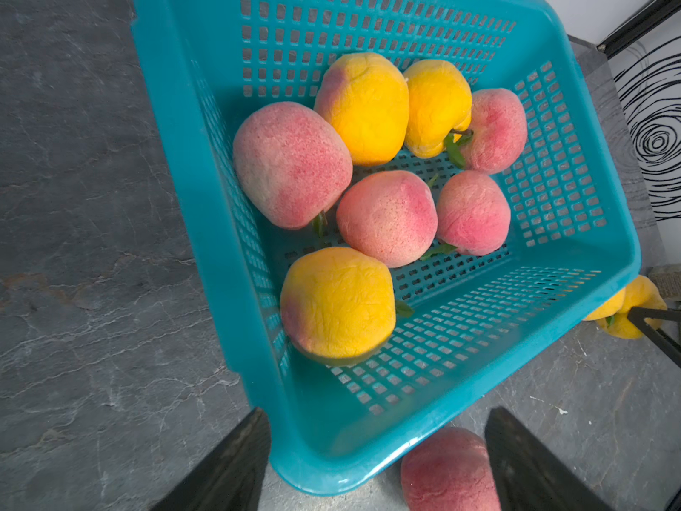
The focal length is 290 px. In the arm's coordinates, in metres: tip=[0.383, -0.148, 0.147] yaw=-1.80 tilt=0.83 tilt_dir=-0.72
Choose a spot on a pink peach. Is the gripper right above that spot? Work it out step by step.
Pink peach: pixel (449, 469)
Where the gripper would land: (293, 370)
Error right in the picture ≈ 0.100 m
Error up in the picture ≈ -0.061 m
Picture right, in the arm's axes = (cos(yaw), sin(yaw)) = (cos(-1.80), sin(-1.80)) = (-0.227, -0.974)
Picture up, in the arm's axes = (-sin(yaw), cos(yaw)) = (0.974, -0.227)
Move = error right × picture right + error up × picture up = 0.100 × (-0.227, -0.974) + (-0.061) × (0.974, -0.227) = (-0.082, -0.084) m
New position = tip + move = (0.383, -0.148) + (-0.082, -0.084) = (0.301, -0.232) m
Length of the move = √((-0.082)² + (-0.084)²) = 0.117 m
Lined up (within 0.02 m)? 0.117 ≥ 0.02, so no
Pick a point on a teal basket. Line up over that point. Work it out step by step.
Teal basket: pixel (457, 398)
Where the gripper would land: (293, 370)
Error right in the picture ≈ 0.066 m
Error up in the picture ≈ -0.006 m
Picture right, in the arm's axes = (cos(yaw), sin(yaw)) = (cos(-1.80), sin(-1.80)) = (-0.227, -0.974)
Picture up, in the arm's axes = (-sin(yaw), cos(yaw)) = (0.974, -0.227)
Move = error right × picture right + error up × picture up = 0.066 × (-0.227, -0.974) + (-0.006) × (0.974, -0.227) = (-0.021, -0.063) m
New position = tip + move = (0.383, -0.148) + (-0.021, -0.063) = (0.362, -0.211) m
Length of the move = √((-0.021)² + (-0.063)²) = 0.066 m
Lined up before the move (within 0.02 m)? 0.066 ≥ 0.02, so no
